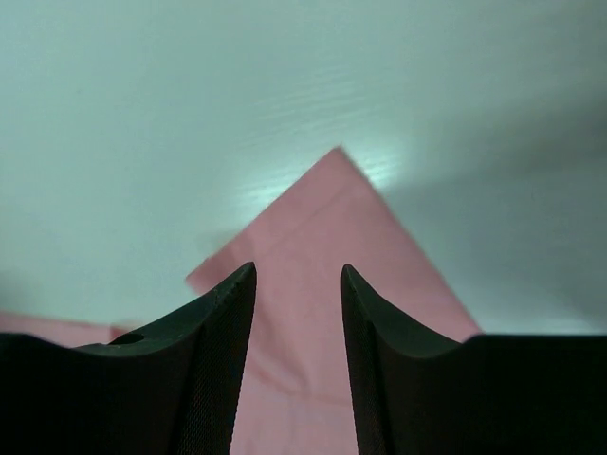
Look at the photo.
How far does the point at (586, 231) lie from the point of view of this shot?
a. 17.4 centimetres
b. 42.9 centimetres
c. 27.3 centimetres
a.
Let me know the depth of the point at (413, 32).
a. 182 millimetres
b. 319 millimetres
a.
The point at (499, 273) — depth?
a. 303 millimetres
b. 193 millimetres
b.
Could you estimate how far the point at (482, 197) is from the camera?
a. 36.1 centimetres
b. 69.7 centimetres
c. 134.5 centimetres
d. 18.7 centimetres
d.
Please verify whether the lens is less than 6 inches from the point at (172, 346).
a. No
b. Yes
b.
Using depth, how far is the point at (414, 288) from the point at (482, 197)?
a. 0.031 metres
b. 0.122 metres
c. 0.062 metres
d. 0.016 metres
c.
